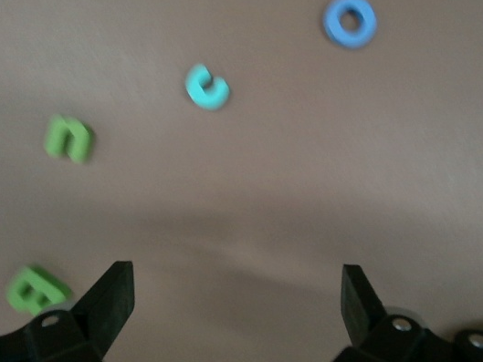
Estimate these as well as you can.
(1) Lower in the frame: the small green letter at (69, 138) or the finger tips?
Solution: the finger tips
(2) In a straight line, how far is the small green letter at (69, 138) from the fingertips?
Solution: 14 centimeters
